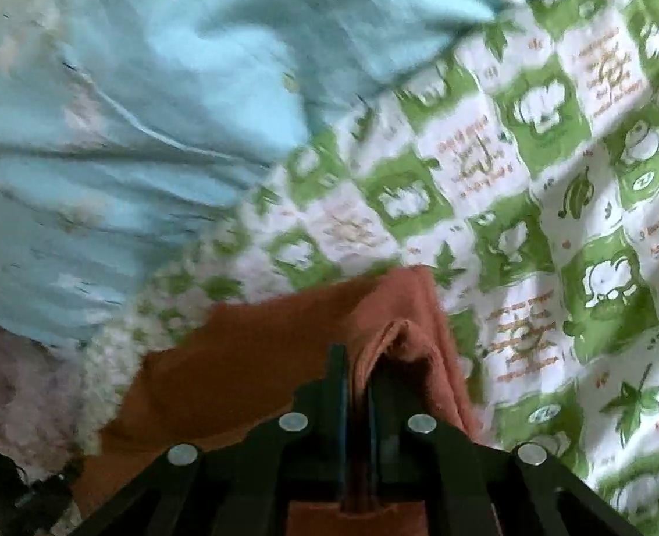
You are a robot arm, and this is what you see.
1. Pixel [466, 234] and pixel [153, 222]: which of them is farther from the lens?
pixel [153, 222]
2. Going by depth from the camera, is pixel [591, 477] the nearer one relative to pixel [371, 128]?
yes
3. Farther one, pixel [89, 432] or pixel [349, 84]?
pixel [89, 432]
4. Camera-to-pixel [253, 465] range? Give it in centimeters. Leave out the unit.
6.6
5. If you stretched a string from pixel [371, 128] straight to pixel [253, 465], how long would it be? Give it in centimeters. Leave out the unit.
15.9
